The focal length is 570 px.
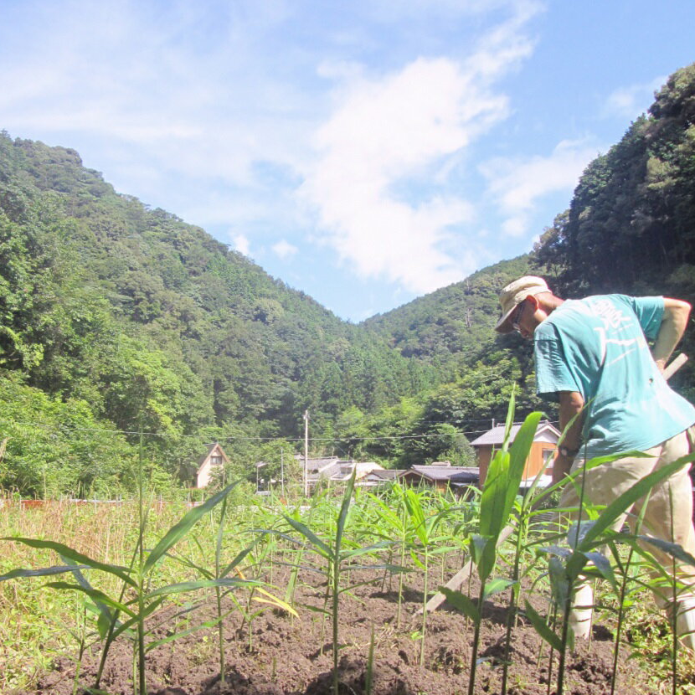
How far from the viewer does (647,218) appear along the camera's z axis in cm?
2408

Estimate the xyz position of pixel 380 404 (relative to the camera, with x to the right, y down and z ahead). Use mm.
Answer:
(3488, 6154, 60602)

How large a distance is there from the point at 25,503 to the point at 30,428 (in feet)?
53.8

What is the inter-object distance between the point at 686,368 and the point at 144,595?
2203 centimetres

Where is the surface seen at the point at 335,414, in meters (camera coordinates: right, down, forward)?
(-1.37, 7.37, 61.61)

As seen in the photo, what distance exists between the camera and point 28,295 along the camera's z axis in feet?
82.0

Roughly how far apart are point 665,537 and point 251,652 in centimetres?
150

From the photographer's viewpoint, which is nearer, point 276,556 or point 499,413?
point 276,556

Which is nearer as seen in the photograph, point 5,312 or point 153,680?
point 153,680

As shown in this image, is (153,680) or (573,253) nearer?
(153,680)

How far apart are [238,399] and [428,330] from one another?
1164 inches

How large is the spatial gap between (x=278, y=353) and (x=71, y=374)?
159ft

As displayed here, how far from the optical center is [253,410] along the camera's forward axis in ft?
214

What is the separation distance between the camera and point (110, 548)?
3137mm

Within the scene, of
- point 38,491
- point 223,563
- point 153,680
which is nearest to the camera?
point 153,680

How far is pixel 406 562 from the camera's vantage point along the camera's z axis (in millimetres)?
2927

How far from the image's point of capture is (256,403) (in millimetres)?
66276

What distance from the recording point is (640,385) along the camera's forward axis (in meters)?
2.04

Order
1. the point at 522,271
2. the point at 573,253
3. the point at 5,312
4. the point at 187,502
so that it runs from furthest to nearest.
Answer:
the point at 522,271
the point at 573,253
the point at 5,312
the point at 187,502

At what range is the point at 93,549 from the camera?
3031 millimetres

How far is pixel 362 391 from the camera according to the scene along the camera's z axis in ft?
209

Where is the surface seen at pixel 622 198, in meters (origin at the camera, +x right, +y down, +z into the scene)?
(12.29, -6.68, 25.78)

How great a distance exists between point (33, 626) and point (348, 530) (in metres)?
1.27
